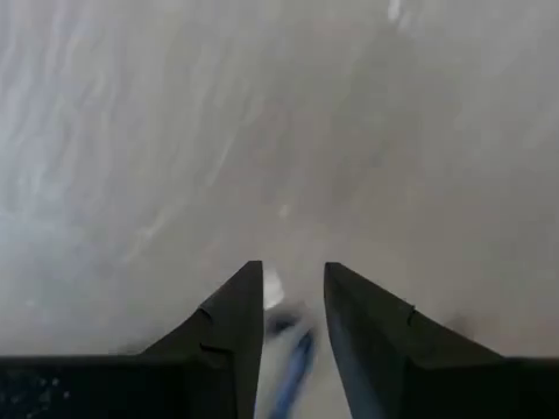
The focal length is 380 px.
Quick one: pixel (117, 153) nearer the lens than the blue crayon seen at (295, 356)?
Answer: Yes.
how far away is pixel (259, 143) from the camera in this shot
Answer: ~12.8 centimeters.
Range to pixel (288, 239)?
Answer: ~14.1 centimeters.
